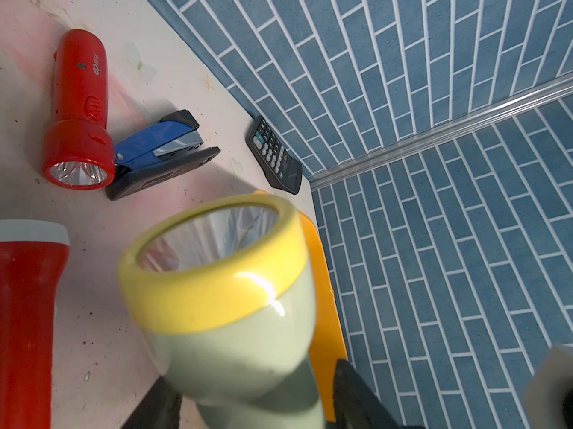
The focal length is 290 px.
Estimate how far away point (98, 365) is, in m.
0.206
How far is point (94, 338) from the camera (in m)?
0.208
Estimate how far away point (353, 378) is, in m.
0.081
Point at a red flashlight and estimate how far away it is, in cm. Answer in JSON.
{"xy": [77, 152], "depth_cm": 19.5}
